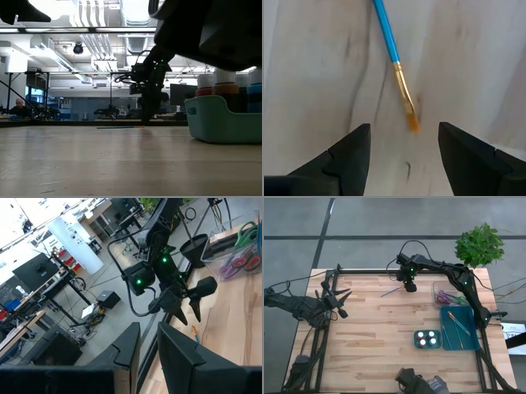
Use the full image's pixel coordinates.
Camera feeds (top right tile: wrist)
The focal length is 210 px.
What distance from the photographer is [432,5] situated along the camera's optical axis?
12.5 centimetres

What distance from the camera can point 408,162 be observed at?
5.11 inches

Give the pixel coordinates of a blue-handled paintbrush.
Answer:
(391, 52)

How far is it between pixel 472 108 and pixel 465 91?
0.036 ft

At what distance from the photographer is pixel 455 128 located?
0.098m

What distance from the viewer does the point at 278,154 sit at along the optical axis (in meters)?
0.128

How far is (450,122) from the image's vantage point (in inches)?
5.08

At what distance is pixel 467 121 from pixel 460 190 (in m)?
0.054

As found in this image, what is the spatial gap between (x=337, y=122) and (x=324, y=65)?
3.6cm

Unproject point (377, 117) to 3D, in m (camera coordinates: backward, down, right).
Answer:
(-0.128, 0.012, -0.011)

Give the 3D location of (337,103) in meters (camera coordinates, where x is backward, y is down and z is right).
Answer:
(-0.127, 0.003, -0.035)

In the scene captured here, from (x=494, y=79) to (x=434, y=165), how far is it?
2.51 inches

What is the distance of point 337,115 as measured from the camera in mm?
127

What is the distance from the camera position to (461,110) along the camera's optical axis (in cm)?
12.9

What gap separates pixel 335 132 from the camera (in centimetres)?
12.8
